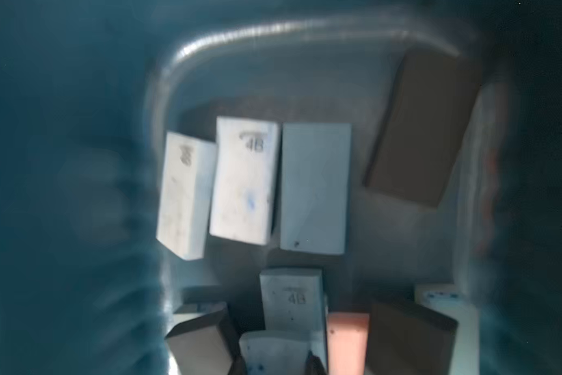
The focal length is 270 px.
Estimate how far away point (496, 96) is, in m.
0.087
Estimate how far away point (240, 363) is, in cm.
8.8
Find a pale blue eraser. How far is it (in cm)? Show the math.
Position in the image: (315, 144)
Edges: (281, 187), (348, 189)
Size in pixels = sqrt((348 - 281)^2 + (189 - 187)^2) = 67 px
True size: about 2.4 cm
Distance from the camera = focal length * true size / size in pixels = 270 * 2.4 / 67 = 9.7 cm
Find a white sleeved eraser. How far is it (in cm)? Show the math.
Position in the image: (191, 154)
Edges: (180, 257), (192, 137)
Size in pixels = sqrt((192 - 180)^2 + (257 - 137)^2) = 121 px
True size: about 4.6 cm
Distance from the camera = focal length * true size / size in pixels = 270 * 4.6 / 121 = 10.3 cm
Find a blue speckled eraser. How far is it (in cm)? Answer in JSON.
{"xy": [275, 352], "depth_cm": 8.8}
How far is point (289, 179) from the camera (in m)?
0.100
